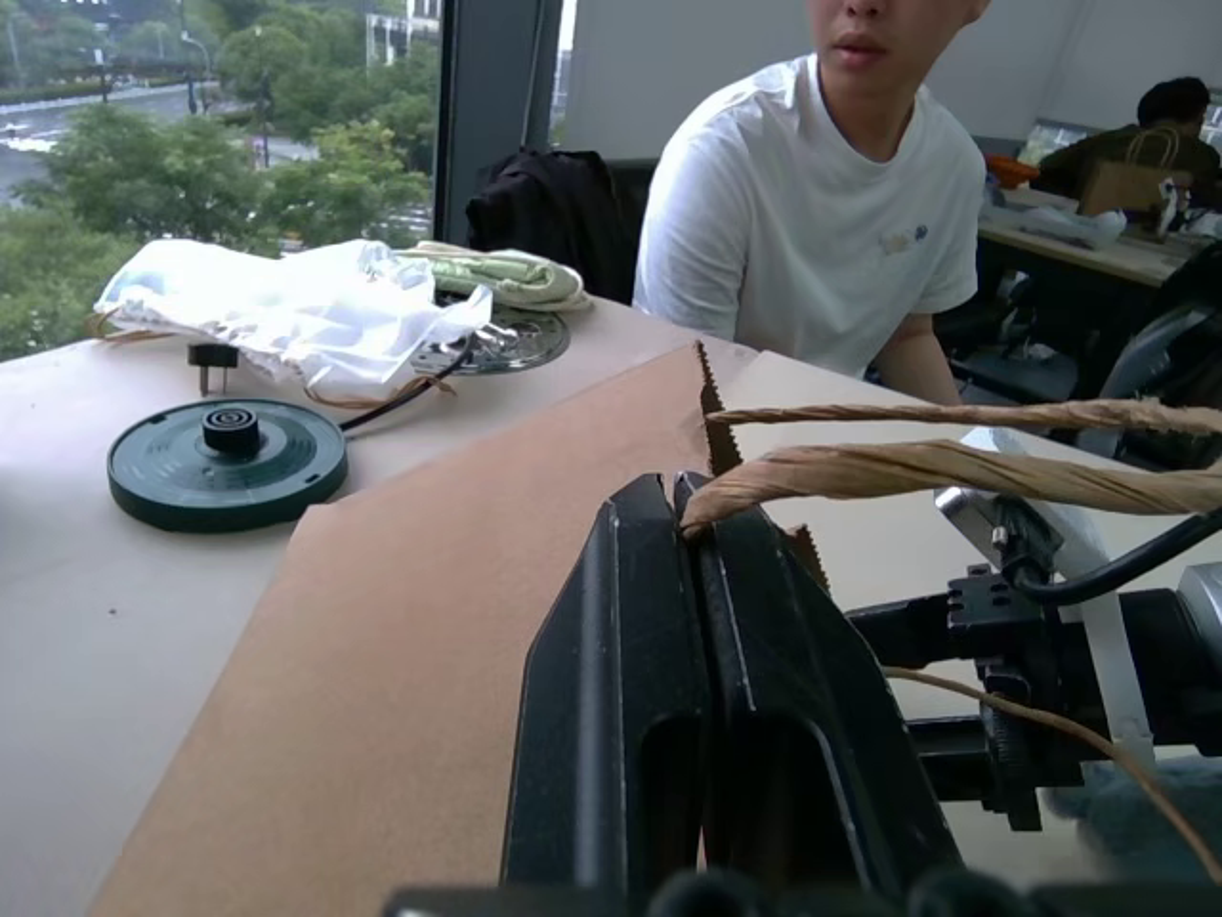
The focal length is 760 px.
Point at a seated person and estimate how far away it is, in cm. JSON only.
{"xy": [821, 213], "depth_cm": 84.3}
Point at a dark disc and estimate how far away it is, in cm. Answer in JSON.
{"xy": [226, 461], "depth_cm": 41.5}
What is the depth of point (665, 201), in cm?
85.5
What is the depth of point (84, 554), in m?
0.359
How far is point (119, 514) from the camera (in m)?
0.391
